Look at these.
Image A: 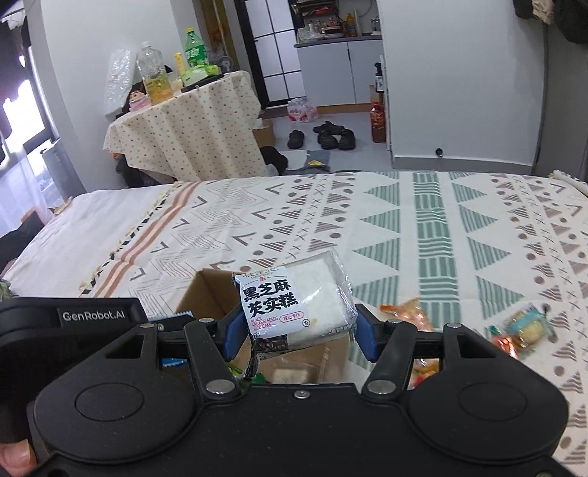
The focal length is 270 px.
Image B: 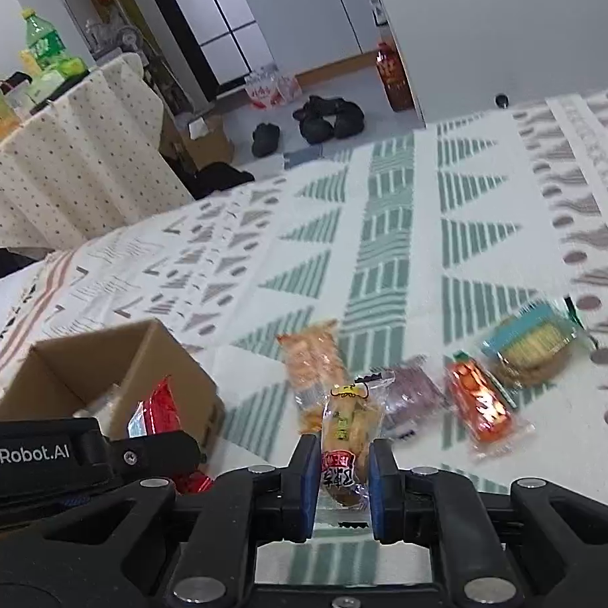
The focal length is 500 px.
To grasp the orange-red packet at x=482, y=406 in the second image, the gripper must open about 3.0 centimetres.
